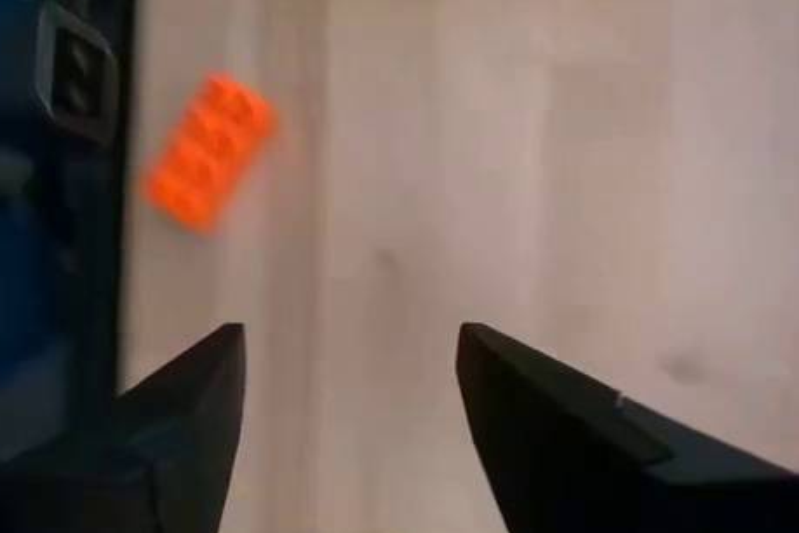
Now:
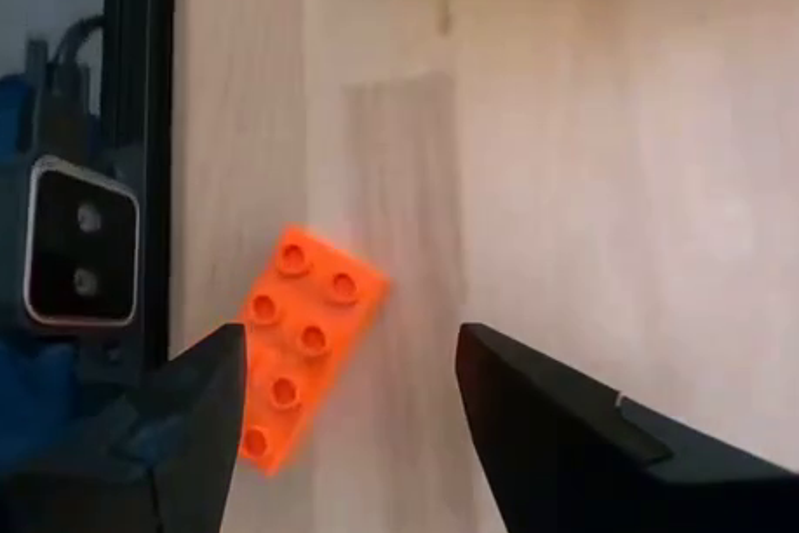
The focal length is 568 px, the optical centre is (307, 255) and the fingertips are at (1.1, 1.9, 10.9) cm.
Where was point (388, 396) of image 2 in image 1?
[273, 191]
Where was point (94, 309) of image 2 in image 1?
[82, 113]
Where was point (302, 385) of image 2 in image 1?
[215, 171]
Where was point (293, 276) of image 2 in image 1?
[213, 102]
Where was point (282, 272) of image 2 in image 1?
[206, 99]
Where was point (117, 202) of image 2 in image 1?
[98, 55]
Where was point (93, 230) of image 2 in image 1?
[82, 68]
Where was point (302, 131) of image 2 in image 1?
[227, 10]
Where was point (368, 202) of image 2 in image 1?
[267, 63]
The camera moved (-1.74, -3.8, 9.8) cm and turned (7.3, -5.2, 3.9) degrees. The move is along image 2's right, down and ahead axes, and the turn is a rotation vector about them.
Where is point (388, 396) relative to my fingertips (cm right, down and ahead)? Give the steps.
In image 1: (273, 191)
Lens distortion: small
Without the rotation = (273, 191) rotated by (-7.3, 5.2, -3.9) degrees = (323, 264)
Parallax in y = 264 − 396 = -132 px
Pixels from centre = 264 − 255 = 9 px
Depth = (focal length × move down − pixels from centre × move ahead) ÷ parallax = (568 × (-3.8) − 9 × 9.8) ÷ (-132) = (-2158.4 − 88.2) ÷ (-132) = -2246.6 ÷ (-132) = 17.0 cm
Right of the camera = (x − centre x) × depth ÷ focal length = (388 − 307) × 17.0 ÷ 568 = 2.4 cm
Down from the camera = (y − centre y) × depth ÷ focal length = (396 − 255) × 17.0 ÷ 568 = 4.2 cm
From the fingertips = (right, down, depth) − fingertips = (2.4, 4.2, 17.0) − (1.1, 1.9, 10.9) = (1.3, 2.3, 6.1) cm
Between the fingers? no
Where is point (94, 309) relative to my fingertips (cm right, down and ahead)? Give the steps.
In image 1: (82, 113)
Lens distortion: small
Without the rotation = (82, 113) rotated by (-7.3, 5.2, -3.9) degrees = (138, 204)
Parallax in y = 204 − 309 = -105 px
Pixels from centre = 204 − 255 = -51 px
Depth = (focal length × move down − pixels from centre × move ahead) ÷ parallax = (568 × (-3.8) − (-51) × 9.8) ÷ (-105) = (-2158.4 − (-499.8)) ÷ (-105) = -1658.6 ÷ (-105) = 15.8 cm
Right of the camera = (x − centre x) × depth ÷ focal length = (94 − 307) × 15.8 ÷ 568 = -5.9 cm
Down from the camera = (y − centre y) × depth ÷ focal length = (309 − 255) × 15.8 ÷ 568 = 1.5 cm
From the fingertips = (right, down, depth) − fingertips = (-5.9, 1.5, 15.8) − (1.1, 1.9, 10.9) = (-7.0, -0.4, 4.9) cm
Between the fingers? no
